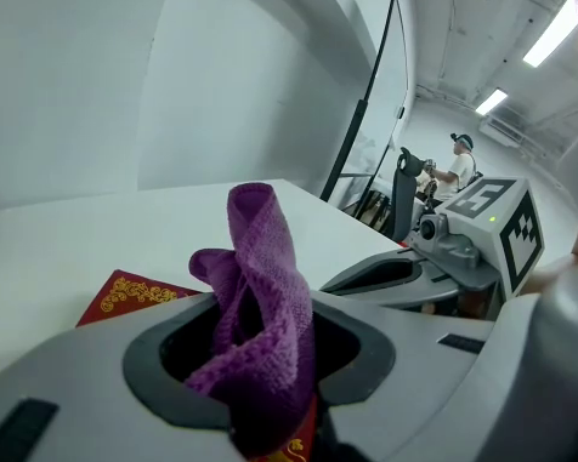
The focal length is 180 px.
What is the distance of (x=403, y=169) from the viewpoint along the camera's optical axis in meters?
1.110

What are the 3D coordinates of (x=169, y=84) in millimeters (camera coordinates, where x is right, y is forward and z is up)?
(-289, 304, 367)

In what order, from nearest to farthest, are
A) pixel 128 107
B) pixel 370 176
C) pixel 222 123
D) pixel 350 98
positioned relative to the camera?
1. pixel 128 107
2. pixel 222 123
3. pixel 350 98
4. pixel 370 176

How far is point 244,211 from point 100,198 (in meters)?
0.309

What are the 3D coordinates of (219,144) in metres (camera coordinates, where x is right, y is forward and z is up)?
(-0.232, 0.544, 0.292)

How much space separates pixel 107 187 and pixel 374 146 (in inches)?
51.75

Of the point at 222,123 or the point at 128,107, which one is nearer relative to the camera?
the point at 128,107

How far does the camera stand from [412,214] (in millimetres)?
1323

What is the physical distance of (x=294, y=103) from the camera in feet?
2.347

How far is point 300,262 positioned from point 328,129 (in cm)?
107.9

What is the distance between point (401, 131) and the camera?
3762 mm

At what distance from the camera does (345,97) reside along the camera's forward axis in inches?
40.84

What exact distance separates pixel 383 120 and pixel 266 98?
0.772 m

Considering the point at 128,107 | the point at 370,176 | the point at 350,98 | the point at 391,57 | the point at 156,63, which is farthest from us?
the point at 370,176

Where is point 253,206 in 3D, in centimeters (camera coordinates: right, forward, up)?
(-1.9, 9.7, 1.3)

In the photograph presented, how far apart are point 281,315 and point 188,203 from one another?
12.38 inches

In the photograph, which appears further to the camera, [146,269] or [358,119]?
[358,119]

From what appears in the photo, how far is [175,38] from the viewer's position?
23.6 cm

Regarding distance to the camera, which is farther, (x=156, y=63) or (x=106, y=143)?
(x=156, y=63)

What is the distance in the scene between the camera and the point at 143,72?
0.511 ft

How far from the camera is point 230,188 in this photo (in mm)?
437

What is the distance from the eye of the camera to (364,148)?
2.915 feet

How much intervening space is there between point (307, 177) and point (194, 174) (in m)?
0.836
